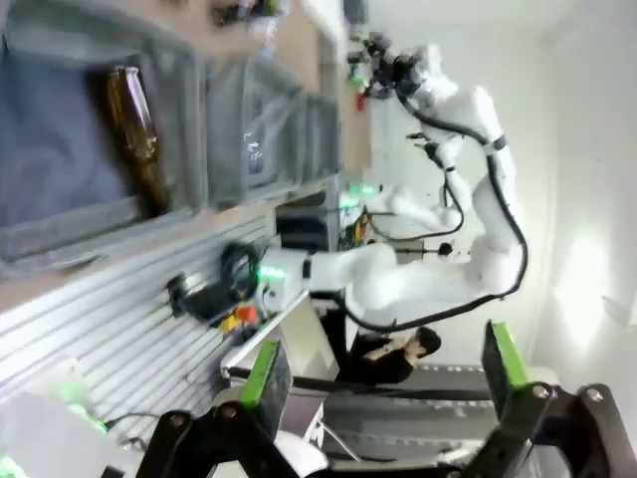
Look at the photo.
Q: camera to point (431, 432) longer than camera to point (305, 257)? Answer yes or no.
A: Yes
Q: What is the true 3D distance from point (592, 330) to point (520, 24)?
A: 10ft
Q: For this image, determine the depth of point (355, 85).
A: 7ft
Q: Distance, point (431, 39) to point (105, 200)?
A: 12ft
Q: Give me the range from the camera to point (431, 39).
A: 10ft
